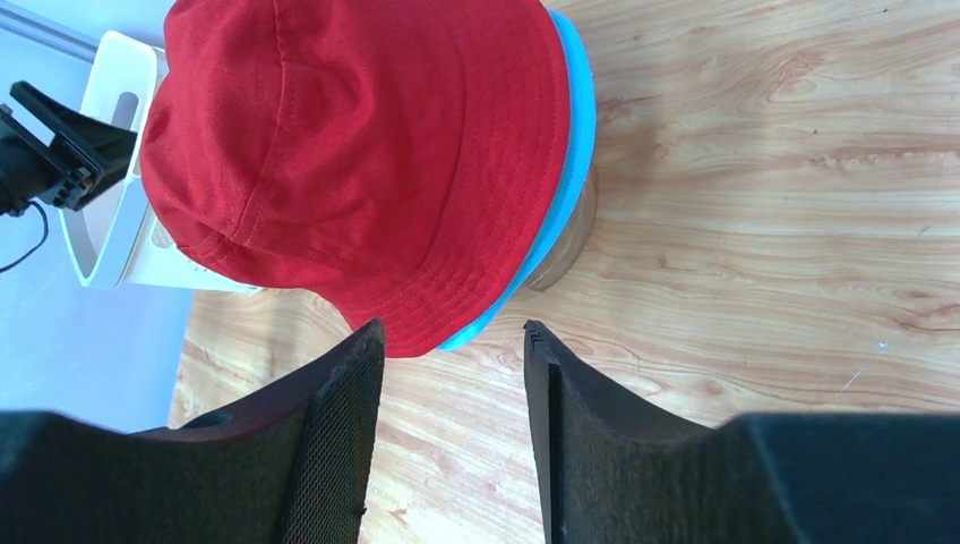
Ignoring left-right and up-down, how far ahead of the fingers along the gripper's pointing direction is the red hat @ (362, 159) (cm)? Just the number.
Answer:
8.1
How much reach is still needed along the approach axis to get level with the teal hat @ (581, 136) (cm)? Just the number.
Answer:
11.5
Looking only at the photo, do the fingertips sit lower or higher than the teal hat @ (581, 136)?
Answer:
lower
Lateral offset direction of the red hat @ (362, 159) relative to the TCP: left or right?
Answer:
left
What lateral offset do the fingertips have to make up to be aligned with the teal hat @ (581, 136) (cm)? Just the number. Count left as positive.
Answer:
-5.6
